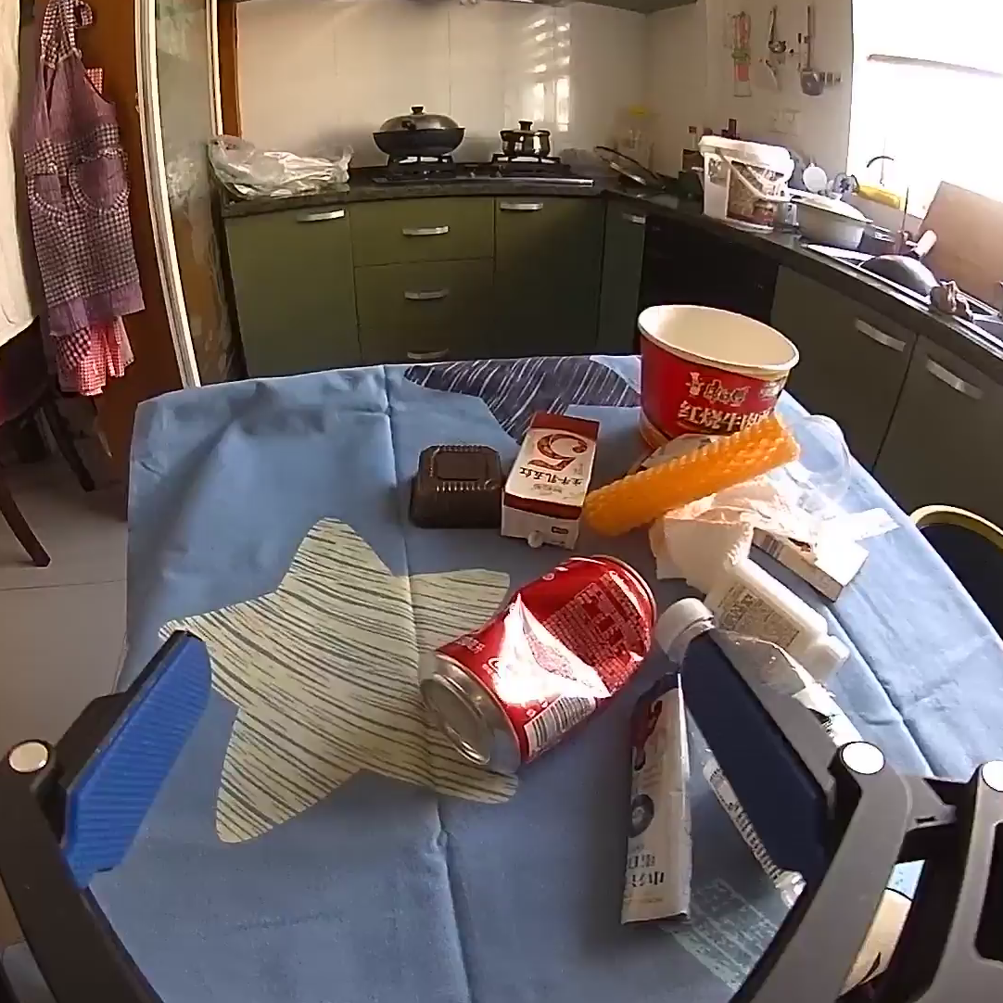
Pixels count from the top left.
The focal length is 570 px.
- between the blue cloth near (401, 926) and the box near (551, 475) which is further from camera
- the box
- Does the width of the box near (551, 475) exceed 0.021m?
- yep
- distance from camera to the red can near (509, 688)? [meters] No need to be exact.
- 0.21m
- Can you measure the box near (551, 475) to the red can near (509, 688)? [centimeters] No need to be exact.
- 19cm
